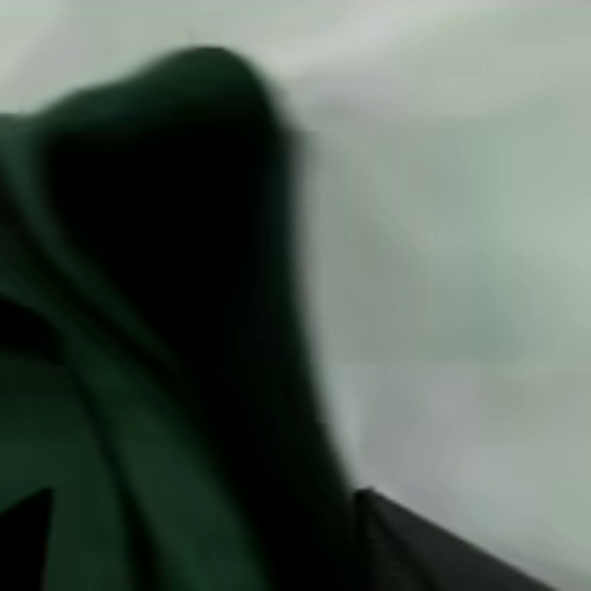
**Roughly how far is point <461, 465> from point <370, 559> in the actual scene? Answer in centimetres.**
3.4

**How far into the scene is point <370, 559>, counting from the camera? Answer in centimetres.**
17.1

**For this image, determine the depth of point <465, 508>. Answer in centimetres.**
15.3

**Roughly how far is point <439, 133> from point <497, 483> in the actual scene? Answer in centimetres.**
6.0

**What's the z-distance of point <439, 133> from the camera? Answer in centimetres.**
14.0

**depth from camera for point <461, 465>
Answer in centimetres.**
15.1

**please estimate depth for point <497, 483>
Answer in centimetres.**
14.8

